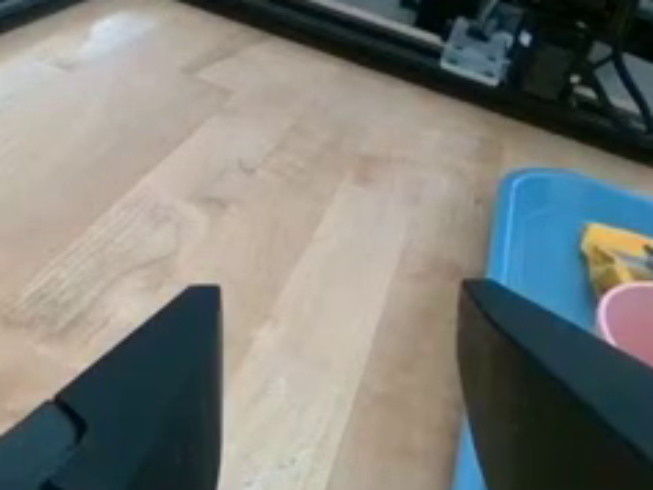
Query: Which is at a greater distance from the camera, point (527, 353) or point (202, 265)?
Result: Given point (527, 353) and point (202, 265), the farther one from the lens is point (202, 265).
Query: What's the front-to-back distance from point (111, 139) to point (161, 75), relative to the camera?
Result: Seen from the camera, point (161, 75) lies further off than point (111, 139) by about 9.8 cm.
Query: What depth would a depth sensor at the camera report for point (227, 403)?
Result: Looking through the camera, point (227, 403) is about 34.6 cm away.
